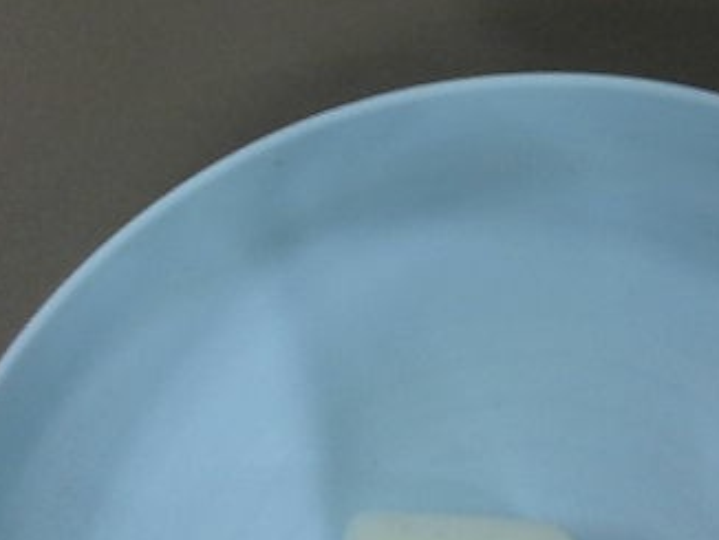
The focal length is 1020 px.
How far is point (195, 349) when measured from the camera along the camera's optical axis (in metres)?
0.154

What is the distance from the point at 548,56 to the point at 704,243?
0.122ft

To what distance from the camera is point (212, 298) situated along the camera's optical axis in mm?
151

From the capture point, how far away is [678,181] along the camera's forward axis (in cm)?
14.3

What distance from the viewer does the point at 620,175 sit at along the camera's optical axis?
0.470 feet

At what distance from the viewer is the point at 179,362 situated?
0.505ft

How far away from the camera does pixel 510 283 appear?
154mm

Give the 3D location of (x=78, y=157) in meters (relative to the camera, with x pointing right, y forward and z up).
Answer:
(-0.044, 0.161, 0.018)

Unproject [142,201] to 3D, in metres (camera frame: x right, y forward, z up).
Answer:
(-0.034, 0.162, 0.011)

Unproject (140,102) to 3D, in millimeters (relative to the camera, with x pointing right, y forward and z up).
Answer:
(-35, 161, 26)

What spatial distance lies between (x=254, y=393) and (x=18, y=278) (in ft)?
0.138

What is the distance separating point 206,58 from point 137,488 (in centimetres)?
6.7

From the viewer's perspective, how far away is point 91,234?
0.162 m

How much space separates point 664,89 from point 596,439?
0.057 metres

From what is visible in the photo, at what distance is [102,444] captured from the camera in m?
0.155

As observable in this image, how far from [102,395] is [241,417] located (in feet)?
0.069

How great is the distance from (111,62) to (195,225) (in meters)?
0.038

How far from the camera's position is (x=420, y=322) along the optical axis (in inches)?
6.14
